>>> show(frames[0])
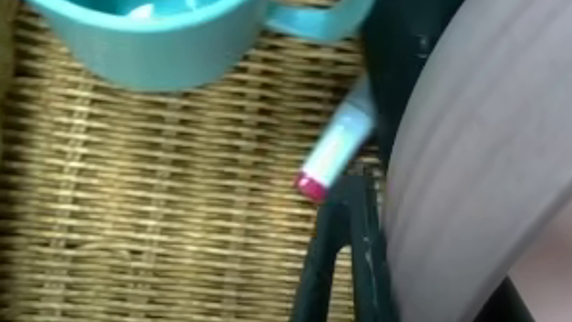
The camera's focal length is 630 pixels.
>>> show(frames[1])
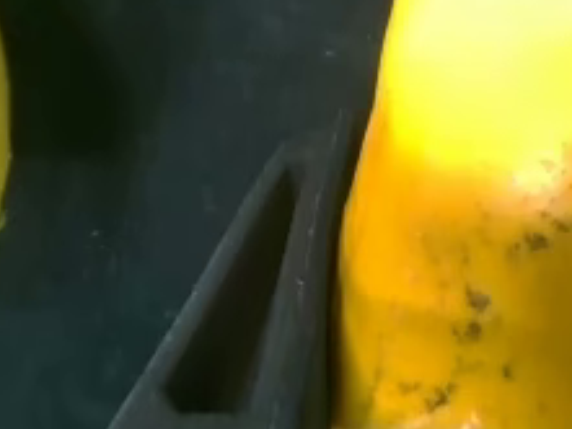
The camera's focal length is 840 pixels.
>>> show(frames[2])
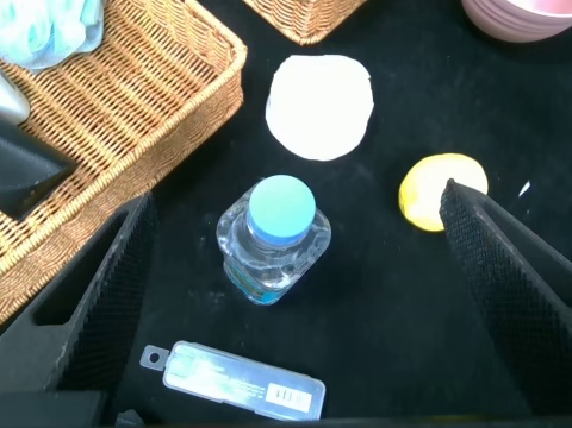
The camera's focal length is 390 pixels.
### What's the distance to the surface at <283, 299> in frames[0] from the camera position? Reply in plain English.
About 23.2 centimetres from the camera.

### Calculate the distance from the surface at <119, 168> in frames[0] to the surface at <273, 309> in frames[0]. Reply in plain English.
Somewhere around 7.6 centimetres.

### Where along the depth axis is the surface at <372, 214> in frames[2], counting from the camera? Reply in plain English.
Approximately 36.1 centimetres.

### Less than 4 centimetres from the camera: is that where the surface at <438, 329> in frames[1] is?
Nope

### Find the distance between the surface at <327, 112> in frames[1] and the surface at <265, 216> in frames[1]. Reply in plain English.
About 2.3 centimetres.

